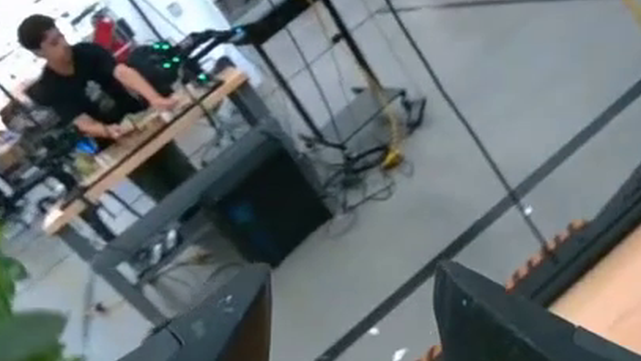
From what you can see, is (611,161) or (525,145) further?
(525,145)

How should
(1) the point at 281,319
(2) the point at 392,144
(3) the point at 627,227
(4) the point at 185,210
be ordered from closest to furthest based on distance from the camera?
(3) the point at 627,227, (1) the point at 281,319, (4) the point at 185,210, (2) the point at 392,144

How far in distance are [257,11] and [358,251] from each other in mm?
1483

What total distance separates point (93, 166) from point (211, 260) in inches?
32.85

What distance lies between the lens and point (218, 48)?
10.129 ft

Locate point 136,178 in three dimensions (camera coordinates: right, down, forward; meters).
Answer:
(-1.054, -0.007, 2.889)

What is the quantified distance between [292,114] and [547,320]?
3451 mm

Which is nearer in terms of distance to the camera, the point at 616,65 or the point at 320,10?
the point at 616,65

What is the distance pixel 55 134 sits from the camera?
2.658 meters

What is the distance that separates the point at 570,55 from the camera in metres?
2.715

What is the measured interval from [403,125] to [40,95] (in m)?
1.994

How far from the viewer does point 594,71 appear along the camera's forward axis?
97.80 inches

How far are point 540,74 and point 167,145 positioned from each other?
79.13 inches

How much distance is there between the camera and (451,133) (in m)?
2.747

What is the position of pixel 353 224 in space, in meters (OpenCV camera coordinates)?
(0.164, 0.224, 2.566)

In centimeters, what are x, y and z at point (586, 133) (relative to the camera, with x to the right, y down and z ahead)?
(111.4, -19.6, 216.8)

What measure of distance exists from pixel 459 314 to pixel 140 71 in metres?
2.963

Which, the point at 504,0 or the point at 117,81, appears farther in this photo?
the point at 504,0

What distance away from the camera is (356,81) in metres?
3.745

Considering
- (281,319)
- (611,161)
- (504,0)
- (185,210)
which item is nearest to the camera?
(611,161)

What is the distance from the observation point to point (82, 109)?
270.0 centimetres

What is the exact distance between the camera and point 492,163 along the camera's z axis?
222.9 cm

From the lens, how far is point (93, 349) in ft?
9.011
